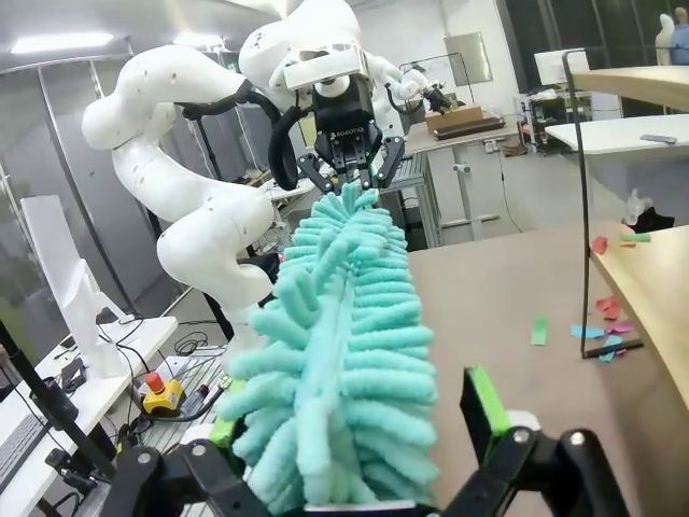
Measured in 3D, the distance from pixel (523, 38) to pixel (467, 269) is 651 centimetres.
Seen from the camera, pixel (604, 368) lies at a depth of 40 centimetres.
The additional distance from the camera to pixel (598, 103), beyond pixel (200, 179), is 312 centimetres.
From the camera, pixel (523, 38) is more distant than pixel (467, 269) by 446 centimetres.
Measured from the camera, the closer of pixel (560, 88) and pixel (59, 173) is pixel (59, 173).
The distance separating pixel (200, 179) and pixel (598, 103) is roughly 502 centimetres.
